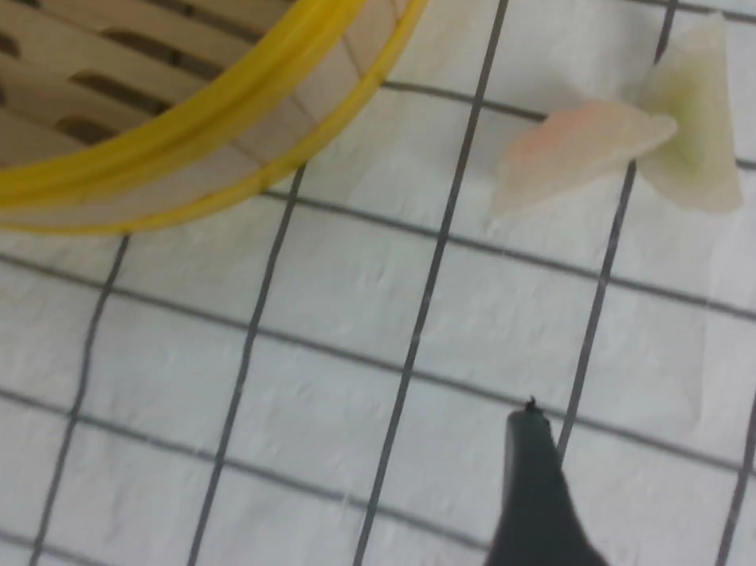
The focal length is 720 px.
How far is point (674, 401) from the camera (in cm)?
20.8
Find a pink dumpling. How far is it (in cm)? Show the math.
Pixel: (575, 147)
Edges: (497, 178), (656, 115)
Span in the image = √((656 − 497)² + (178 − 115)²) = 171 px
True span ≈ 4.6 cm
Depth = focal length × true span ÷ span in the image = 720 × 4.6 ÷ 171 = 19.4 cm
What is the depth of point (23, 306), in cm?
23.3
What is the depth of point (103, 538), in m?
0.225
